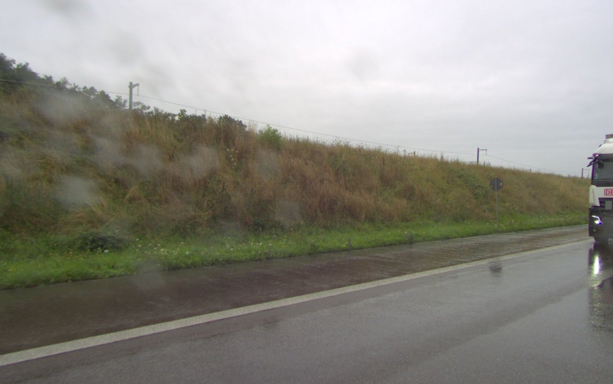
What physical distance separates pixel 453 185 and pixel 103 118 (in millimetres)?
21290

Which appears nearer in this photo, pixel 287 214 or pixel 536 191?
pixel 287 214

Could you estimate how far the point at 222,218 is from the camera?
46.4 ft

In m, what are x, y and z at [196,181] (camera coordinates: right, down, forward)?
(-3.66, -0.32, 13.86)

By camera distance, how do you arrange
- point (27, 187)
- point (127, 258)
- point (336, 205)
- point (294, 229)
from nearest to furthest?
point (127, 258), point (27, 187), point (294, 229), point (336, 205)

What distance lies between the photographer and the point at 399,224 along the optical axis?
19.3 meters

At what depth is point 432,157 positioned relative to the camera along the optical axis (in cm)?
3184

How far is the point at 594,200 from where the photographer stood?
50.6 ft

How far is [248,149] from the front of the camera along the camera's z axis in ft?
65.6

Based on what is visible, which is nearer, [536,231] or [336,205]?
[336,205]

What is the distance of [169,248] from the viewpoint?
9.82 meters

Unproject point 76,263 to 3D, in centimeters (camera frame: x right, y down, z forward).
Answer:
(-443, 131, 790)

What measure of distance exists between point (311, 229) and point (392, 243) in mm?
2959

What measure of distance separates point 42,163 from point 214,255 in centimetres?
636

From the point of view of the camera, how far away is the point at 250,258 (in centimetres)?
1018

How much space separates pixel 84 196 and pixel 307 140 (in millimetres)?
13325

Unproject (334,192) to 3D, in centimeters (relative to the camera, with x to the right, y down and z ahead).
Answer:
(113, 0, 1766)

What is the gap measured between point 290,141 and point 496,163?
83.1 feet

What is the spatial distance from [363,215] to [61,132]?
11.9 m

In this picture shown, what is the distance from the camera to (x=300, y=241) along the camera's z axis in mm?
11890

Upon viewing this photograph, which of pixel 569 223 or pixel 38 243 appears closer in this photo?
pixel 38 243

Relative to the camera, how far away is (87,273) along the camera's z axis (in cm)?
773

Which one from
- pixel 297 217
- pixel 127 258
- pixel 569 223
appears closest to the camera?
pixel 127 258
